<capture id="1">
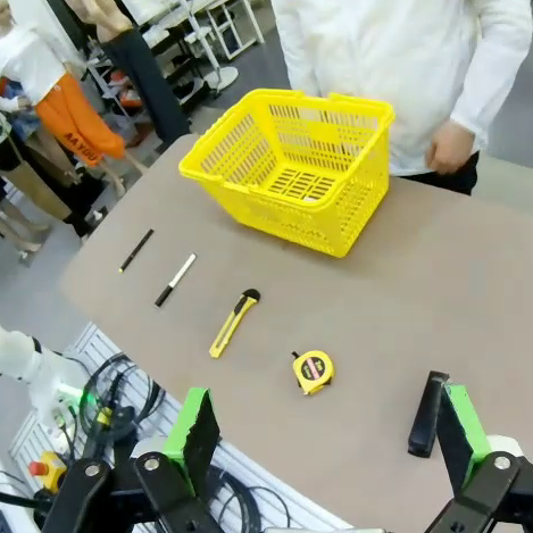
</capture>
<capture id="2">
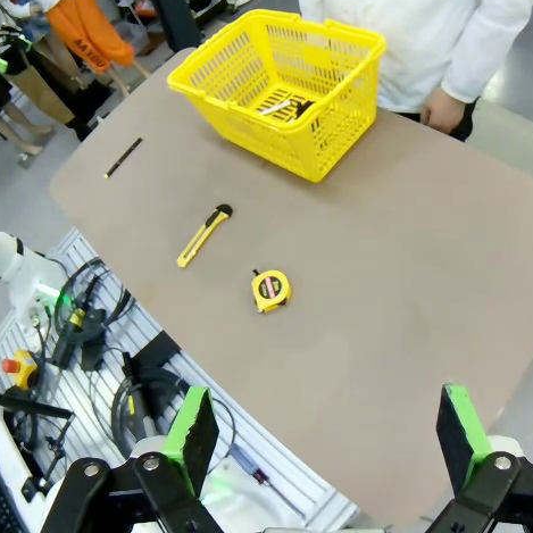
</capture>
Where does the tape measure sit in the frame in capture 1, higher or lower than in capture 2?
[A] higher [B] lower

[B] lower

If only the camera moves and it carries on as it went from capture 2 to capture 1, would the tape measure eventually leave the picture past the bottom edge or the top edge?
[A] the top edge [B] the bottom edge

[B] the bottom edge

